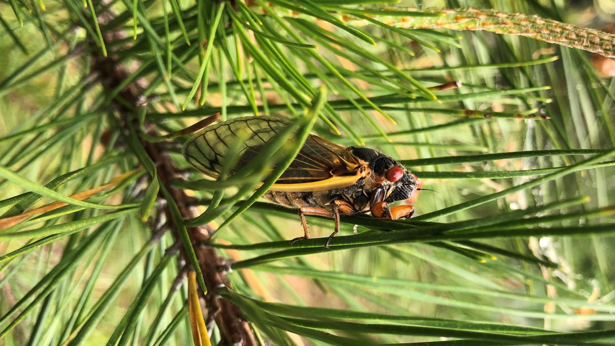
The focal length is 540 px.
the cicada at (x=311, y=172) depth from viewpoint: 8.3 centimeters
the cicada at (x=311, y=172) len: 3.6 centimeters
